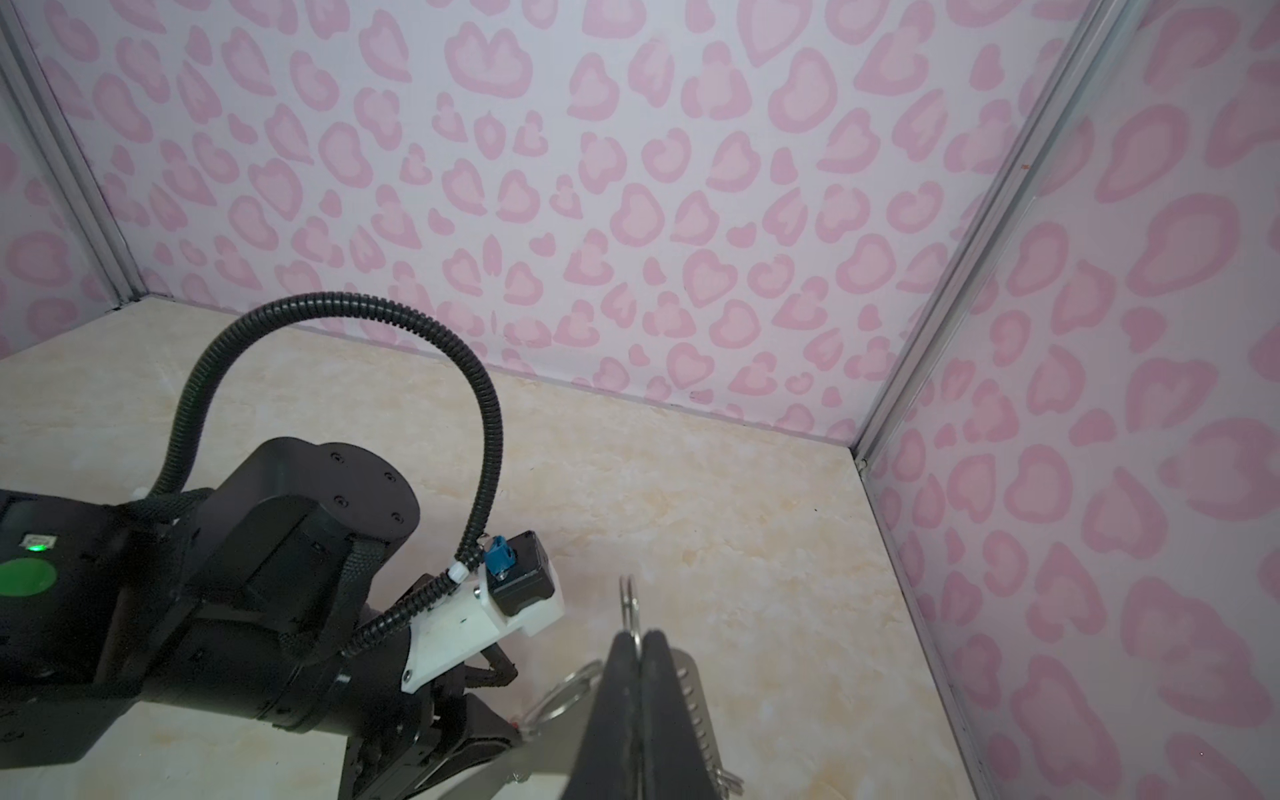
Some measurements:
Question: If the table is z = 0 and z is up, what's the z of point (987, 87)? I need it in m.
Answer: 0.427 m

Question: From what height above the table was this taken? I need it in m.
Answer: 0.403 m

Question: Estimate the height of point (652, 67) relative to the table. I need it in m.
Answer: 0.389 m

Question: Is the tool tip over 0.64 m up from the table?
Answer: no

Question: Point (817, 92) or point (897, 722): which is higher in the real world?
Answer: point (817, 92)

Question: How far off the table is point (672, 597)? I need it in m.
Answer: 0.000 m

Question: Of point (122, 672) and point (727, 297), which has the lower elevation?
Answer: point (727, 297)

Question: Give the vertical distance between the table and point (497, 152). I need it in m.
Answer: 0.279 m

